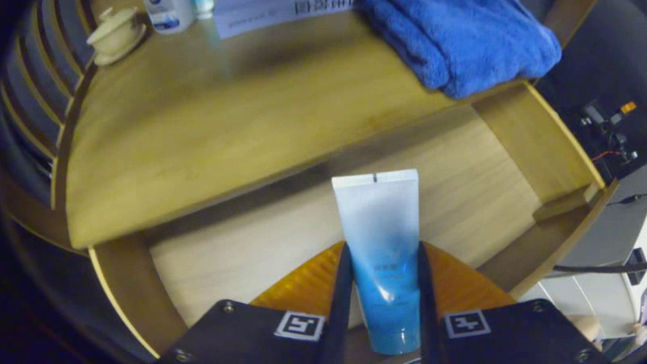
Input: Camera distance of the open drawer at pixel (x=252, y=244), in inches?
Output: 10.3
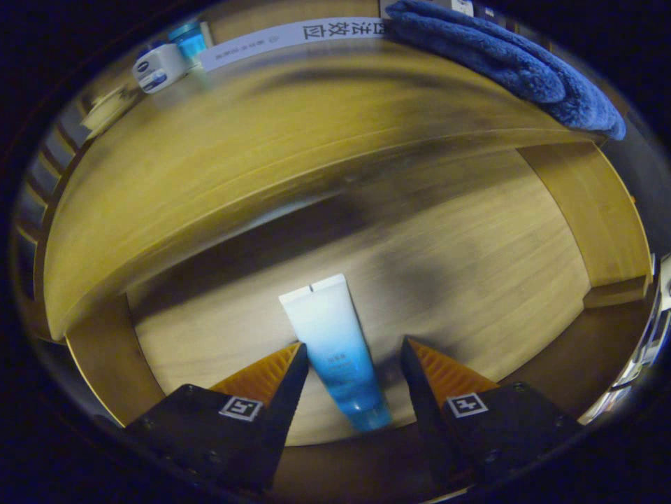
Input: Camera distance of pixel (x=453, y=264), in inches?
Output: 6.0
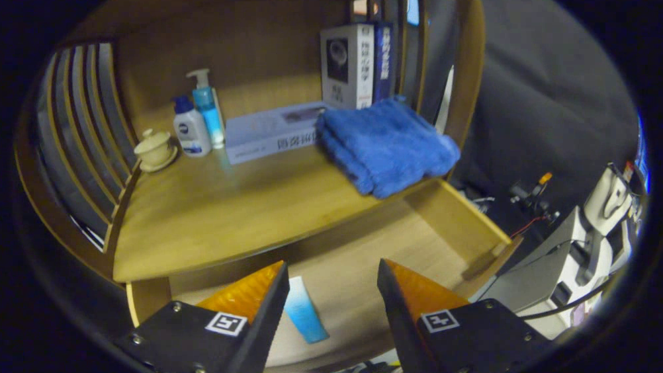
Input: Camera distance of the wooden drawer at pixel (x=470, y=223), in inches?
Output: 10.8
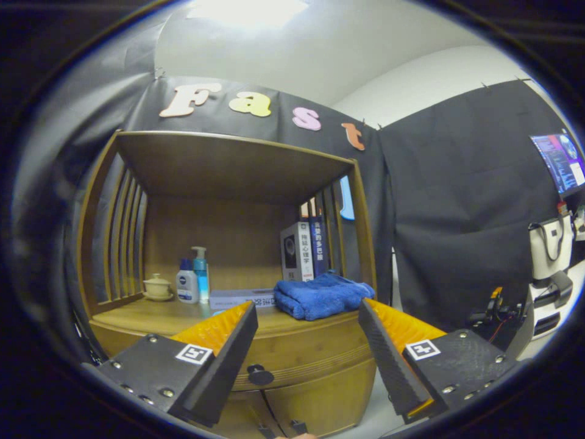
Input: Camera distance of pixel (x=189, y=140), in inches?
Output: 13.0
